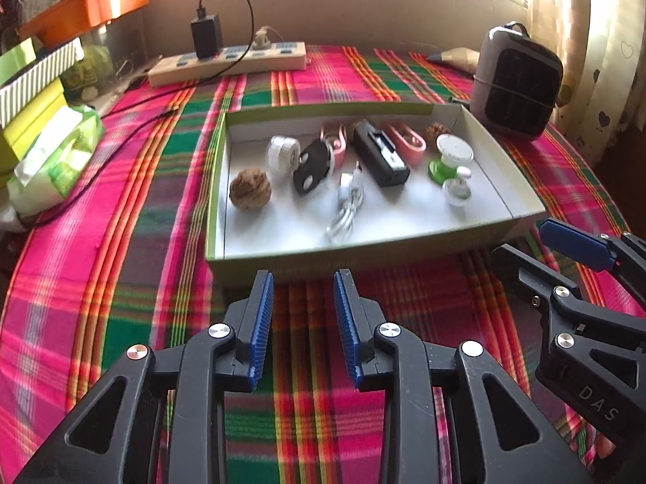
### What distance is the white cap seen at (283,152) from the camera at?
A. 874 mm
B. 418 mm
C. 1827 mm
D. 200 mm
D

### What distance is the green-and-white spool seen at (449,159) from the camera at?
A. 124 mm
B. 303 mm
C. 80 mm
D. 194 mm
D

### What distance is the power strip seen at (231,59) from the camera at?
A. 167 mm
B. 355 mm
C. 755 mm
B

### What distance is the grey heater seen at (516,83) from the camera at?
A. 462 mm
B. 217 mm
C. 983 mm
B

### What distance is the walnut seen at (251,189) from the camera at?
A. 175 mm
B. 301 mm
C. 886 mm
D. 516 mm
A

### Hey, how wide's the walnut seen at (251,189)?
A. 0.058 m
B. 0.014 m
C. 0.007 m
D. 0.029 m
D

